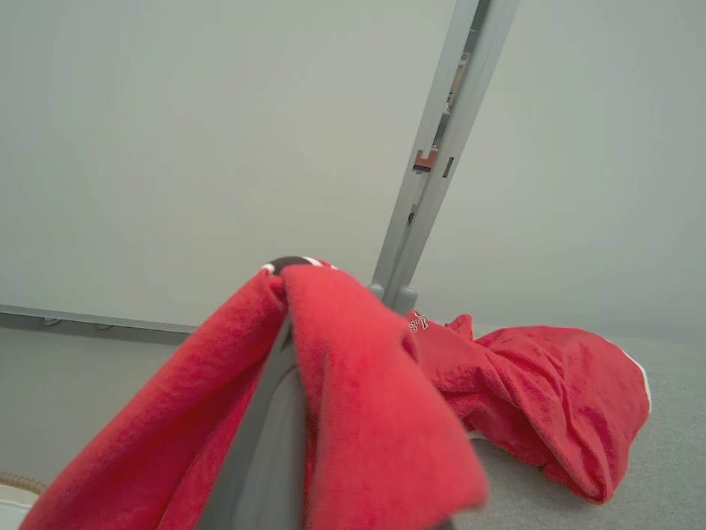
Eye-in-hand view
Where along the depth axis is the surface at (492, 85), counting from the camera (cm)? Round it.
about 58 centimeters
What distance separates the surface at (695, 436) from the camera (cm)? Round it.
about 37 centimeters
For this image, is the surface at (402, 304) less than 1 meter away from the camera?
yes
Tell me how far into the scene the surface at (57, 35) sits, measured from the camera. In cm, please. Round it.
about 45 centimeters
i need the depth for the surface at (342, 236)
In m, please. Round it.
about 0.67 meters
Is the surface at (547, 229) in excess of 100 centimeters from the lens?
no
